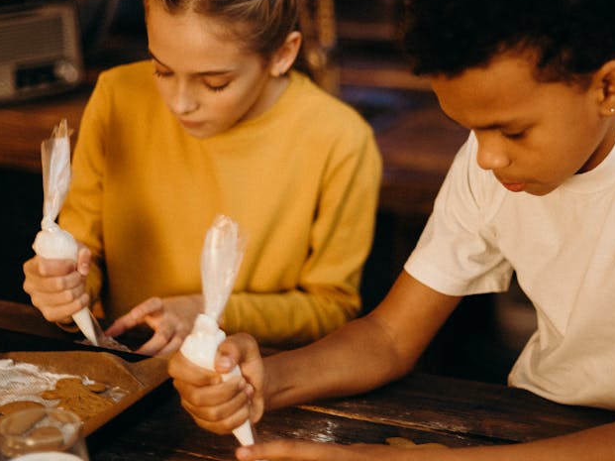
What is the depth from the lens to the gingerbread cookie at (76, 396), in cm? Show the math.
Edges: (55, 384), (105, 409)
True size parallel to the image plane ≈ 6.6 cm
Size in pixels = √((105 − 55)² + (409 − 384)²) = 56 px
Focal length ≈ 1240 px
Depth = focal length × true size / size in pixels = 1240 × 6.6 / 56 = 146.1 cm
